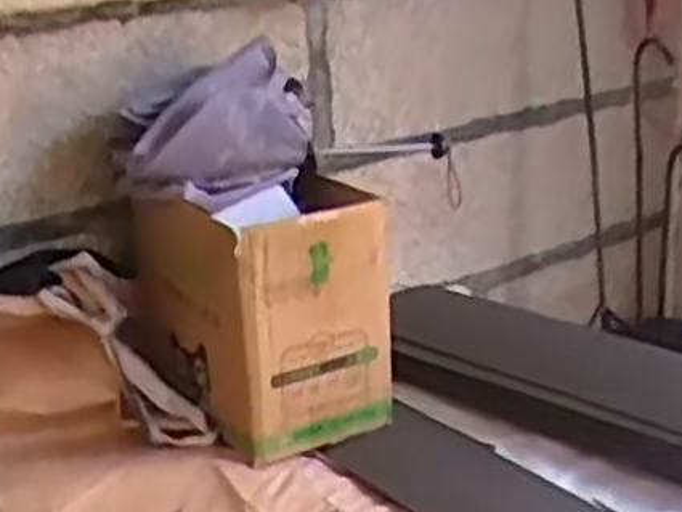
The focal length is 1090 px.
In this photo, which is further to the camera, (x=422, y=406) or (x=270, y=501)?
(x=422, y=406)

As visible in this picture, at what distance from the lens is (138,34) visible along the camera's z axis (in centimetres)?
126.2

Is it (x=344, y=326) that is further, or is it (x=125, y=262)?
(x=125, y=262)

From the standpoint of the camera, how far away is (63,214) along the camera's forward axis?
1.187 m

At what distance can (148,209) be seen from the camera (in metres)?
1.172

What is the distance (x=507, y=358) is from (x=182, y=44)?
536 millimetres

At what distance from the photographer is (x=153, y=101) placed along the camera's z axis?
1.262 m

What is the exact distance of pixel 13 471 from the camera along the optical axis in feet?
3.287

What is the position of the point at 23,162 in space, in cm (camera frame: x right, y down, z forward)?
(-34.0, -10.0, 115.6)

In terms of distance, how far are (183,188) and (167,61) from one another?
244 millimetres

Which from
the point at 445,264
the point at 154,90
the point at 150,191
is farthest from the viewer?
the point at 445,264

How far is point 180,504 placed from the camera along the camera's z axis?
1.010m

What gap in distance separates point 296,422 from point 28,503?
27.0cm

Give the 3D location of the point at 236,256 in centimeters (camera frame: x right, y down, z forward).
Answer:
(-9.8, 0.0, 102.0)

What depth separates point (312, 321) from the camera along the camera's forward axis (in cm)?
106.6

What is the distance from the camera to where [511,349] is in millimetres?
1229

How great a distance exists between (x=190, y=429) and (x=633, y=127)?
997 millimetres

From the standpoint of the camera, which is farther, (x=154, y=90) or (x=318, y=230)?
(x=154, y=90)

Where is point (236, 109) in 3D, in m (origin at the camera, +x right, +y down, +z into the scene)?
(-0.105, -0.147, 1.096)

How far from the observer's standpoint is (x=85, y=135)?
1106 millimetres

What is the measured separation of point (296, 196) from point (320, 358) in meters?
0.202

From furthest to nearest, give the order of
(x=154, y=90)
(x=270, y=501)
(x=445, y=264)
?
(x=445, y=264) > (x=154, y=90) > (x=270, y=501)

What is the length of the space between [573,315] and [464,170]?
13.29 inches
